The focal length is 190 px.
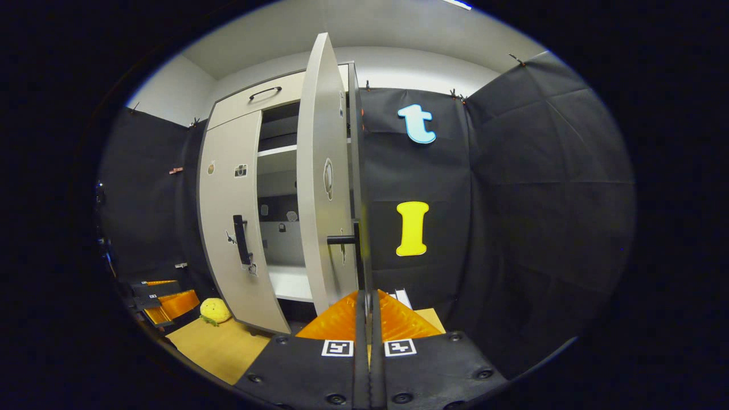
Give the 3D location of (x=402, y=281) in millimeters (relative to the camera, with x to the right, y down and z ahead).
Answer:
(186, 406, 835)

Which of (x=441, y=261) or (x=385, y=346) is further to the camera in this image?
(x=441, y=261)

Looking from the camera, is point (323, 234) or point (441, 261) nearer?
point (323, 234)

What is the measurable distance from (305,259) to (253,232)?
31.9 centimetres

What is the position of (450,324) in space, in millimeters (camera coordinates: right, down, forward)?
(555, 860, 872)

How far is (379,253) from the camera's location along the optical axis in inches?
32.01

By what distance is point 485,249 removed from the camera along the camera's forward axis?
29.68 inches

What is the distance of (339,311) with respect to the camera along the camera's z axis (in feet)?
0.35

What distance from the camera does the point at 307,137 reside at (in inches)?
5.33

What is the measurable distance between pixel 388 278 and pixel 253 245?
2.143 feet

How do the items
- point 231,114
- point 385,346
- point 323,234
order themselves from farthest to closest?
1. point 231,114
2. point 323,234
3. point 385,346

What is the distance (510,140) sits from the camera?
558 millimetres

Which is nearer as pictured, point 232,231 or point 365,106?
point 232,231

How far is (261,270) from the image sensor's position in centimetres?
38.4

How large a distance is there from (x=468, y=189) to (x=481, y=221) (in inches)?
7.74

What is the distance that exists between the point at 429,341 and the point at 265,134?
824mm

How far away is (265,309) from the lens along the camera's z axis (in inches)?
15.74

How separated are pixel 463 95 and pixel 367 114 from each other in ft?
2.25

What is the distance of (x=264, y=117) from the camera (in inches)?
16.03

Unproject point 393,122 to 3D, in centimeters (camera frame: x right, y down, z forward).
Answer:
(13.6, -48.7, 79.6)

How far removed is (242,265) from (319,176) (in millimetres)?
419

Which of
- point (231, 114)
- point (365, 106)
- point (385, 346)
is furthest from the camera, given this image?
point (365, 106)

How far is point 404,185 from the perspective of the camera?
814mm
